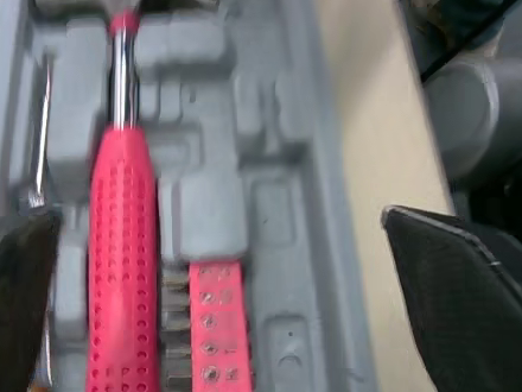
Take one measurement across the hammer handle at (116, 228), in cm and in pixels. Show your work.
Physical size ≈ 2.3 cm
Endpoints: (89, 228), (159, 228)
Size in the image = 159 - 89 = 70 px
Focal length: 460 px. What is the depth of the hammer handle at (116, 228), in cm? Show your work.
Distance from the camera = focal length × physical size / size in the image = 460 × 2.3 / 70 = 15.1 cm
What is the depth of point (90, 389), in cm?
13.2
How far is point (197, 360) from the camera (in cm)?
13.5
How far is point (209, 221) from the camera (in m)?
0.149
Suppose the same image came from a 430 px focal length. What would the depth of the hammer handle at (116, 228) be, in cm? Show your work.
Distance from the camera = focal length × physical size / size in the image = 430 × 2.3 / 70 = 14.1 cm
